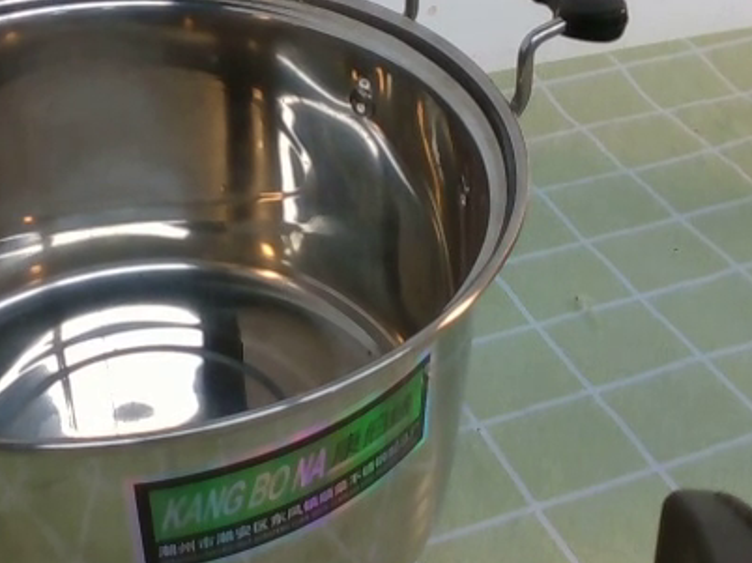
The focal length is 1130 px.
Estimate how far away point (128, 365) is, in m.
0.43
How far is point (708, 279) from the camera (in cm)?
46.7
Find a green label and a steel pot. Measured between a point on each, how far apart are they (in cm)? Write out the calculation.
Green label: at (202, 517), depth ≈ 25.5 cm
Steel pot: at (103, 262), depth ≈ 45.1 cm
Gap across the image ≈ 8.4 cm
Depth gap = 45.1 - 25.5 = 19.6 cm
Straight-line distance = √(gap across the image² + depth gap²) = √(8.4² + 19.6²) = 21.3 cm
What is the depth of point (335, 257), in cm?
43.4
